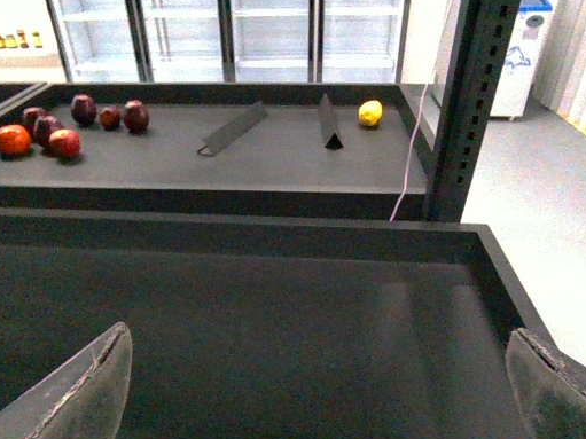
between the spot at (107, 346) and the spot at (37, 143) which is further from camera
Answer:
The spot at (37, 143)
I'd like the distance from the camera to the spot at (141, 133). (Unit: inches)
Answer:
51.9 inches
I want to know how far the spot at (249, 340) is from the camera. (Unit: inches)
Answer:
25.3 inches
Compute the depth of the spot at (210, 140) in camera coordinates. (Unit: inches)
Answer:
47.7 inches
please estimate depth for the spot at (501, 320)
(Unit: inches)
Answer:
25.8 inches
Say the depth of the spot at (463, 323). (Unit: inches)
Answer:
26.8 inches
